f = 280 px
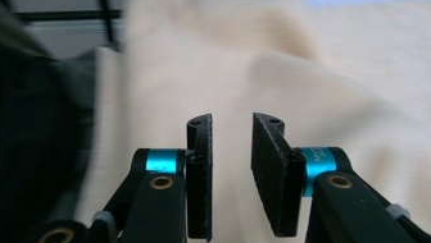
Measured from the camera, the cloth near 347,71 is 30 cm away.
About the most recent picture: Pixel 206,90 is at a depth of 27 cm.
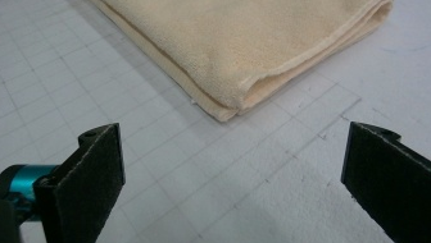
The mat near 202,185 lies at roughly 16 cm from the camera.
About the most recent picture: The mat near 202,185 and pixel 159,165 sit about 3 cm from each other.
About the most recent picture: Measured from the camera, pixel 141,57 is 23 cm away.
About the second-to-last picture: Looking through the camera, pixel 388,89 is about 29 cm away.
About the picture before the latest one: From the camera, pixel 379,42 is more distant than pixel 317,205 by 27 cm.
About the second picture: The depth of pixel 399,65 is 22 cm.
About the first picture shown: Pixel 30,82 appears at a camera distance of 26 cm.
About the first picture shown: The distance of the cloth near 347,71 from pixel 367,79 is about 2 cm.
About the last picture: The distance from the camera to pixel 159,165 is 17 cm.
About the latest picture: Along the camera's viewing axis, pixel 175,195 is 15 cm out.
